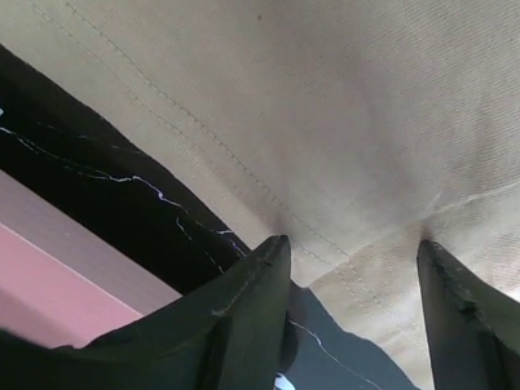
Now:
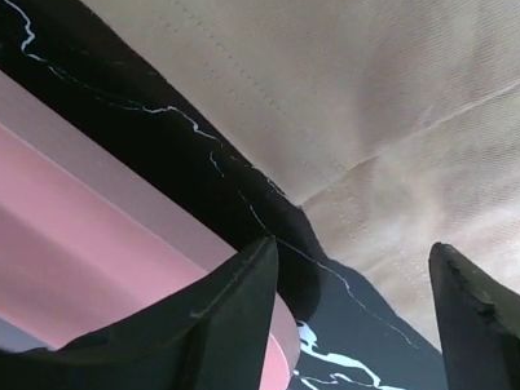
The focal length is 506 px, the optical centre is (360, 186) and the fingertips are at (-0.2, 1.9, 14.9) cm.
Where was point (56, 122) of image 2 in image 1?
[22, 193]
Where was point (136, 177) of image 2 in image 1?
[104, 244]
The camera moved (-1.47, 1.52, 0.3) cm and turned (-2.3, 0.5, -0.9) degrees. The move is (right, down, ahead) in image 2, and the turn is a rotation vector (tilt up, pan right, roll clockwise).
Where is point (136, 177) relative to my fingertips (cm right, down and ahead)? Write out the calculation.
Same point in image 1: (104, 244)
Lens distortion: small
Without the rotation = (104, 244) rotated by (2.3, -0.5, 0.9) degrees = (99, 220)
Disparity in y = 220 - 177 = 43 px
Pixels from centre = 220 - 186 = 34 px
Depth = (focal length * move down - pixels from centre * move ahead) / disparity = (506 * 1.52 - 34 * 0.3) / 43 = (769.12 - 10.2) / 43 = 758.92 / 43 = 17.6 cm
Right of the camera = (x - centre x) * depth / focal length = (136 - 360) * 17.6 / 506 = -7.8 cm
Down from the camera = (y - centre y) * depth / focal length = (177 - 186) * 17.6 / 506 = -0.3 cm
From the fingertips = (right, down, depth) - fingertips = (-7.8, -0.3, 17.6) - (-0.2, 1.9, 14.9) = (-7.6, -2.2, 2.7) cm
Is that point where the fingertips would close? no
